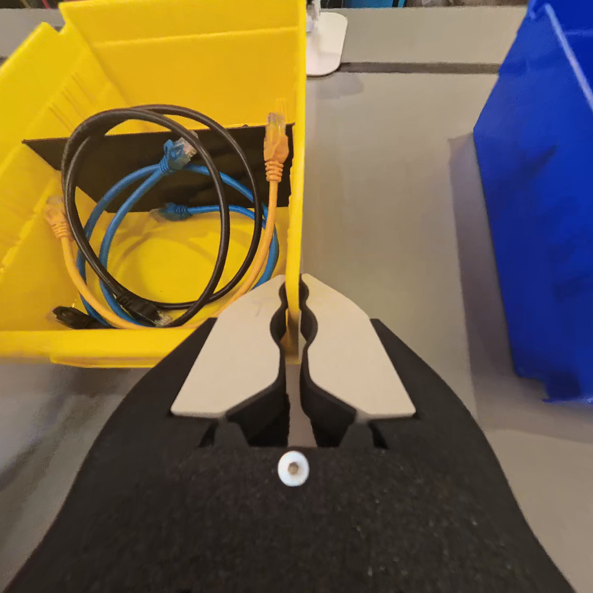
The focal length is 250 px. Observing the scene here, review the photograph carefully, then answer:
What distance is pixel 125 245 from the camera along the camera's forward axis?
0.228m

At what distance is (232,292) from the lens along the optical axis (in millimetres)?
201

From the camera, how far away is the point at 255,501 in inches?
1.76

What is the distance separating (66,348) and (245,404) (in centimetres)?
12.6

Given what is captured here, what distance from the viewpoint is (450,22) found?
36.9 centimetres

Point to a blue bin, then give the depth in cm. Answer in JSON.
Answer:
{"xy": [545, 224], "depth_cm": 15.9}

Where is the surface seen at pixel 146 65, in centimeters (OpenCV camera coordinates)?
(-14.5, -22.4, 24.0)

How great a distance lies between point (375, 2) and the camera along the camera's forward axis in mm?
1390

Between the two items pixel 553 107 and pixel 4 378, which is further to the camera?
pixel 4 378

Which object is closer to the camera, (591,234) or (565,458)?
(591,234)

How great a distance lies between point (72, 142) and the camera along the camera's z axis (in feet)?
0.540

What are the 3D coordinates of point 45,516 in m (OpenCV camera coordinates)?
(-0.158, 0.138, 0.156)

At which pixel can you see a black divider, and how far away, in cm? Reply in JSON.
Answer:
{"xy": [128, 150], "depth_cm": 18.4}

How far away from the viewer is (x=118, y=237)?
0.232 metres

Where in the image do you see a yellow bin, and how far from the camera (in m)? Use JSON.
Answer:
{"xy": [192, 64], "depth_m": 0.239}

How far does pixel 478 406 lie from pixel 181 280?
9.58 inches

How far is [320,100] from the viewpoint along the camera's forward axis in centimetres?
31.2

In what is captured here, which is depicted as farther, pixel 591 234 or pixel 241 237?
pixel 241 237

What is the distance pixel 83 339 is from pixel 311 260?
0.165 m

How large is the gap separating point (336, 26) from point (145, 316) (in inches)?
19.34
